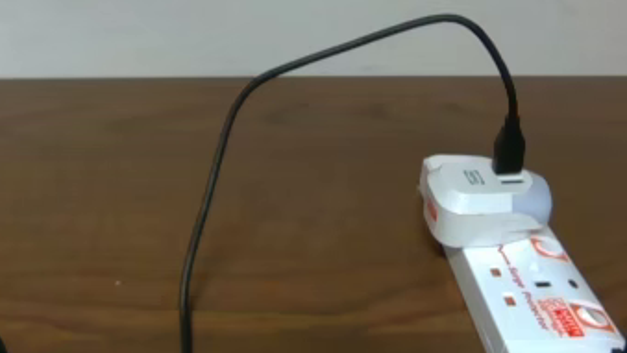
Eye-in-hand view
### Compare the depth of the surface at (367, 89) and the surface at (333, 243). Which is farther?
the surface at (367, 89)

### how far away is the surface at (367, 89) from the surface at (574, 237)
25.4 centimetres

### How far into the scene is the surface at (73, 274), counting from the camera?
35.5 centimetres

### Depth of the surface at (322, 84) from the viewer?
59.3 centimetres

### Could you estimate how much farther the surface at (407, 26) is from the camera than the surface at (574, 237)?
20.4 centimetres

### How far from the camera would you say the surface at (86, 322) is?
32.3 centimetres

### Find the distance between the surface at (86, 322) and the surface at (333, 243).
15.3 centimetres

